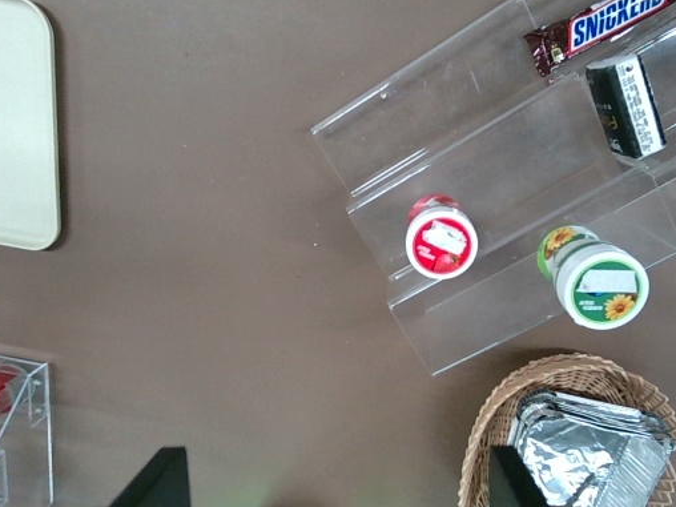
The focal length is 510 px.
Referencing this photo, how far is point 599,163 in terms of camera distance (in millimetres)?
512

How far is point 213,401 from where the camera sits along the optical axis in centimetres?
65.3

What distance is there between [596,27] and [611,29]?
1.3cm

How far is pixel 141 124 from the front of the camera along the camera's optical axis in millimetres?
567

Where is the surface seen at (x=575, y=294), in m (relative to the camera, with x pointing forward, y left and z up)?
(0.322, -0.154, -0.027)

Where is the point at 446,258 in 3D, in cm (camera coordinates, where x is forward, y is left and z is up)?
(39.1, -8.4, -0.4)

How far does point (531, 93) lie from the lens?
1.657 ft

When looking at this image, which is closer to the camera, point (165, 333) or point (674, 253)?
point (674, 253)

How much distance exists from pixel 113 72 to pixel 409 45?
12.09 inches

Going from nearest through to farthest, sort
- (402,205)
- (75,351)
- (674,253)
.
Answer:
(674,253), (402,205), (75,351)

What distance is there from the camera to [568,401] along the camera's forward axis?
51.7 centimetres

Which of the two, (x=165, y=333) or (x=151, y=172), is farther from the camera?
(x=165, y=333)

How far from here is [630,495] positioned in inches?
20.84

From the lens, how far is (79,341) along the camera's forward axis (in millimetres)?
652

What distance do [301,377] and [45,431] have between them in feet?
1.18

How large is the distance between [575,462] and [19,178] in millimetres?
689

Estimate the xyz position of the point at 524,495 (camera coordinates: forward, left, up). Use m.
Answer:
(0.105, -0.040, -0.052)

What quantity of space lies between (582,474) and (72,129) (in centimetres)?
66.7

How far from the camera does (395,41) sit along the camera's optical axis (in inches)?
20.11

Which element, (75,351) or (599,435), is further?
(75,351)

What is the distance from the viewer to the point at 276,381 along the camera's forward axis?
2.081ft

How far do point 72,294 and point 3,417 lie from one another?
210 mm

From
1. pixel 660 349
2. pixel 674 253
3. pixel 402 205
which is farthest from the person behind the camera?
pixel 660 349
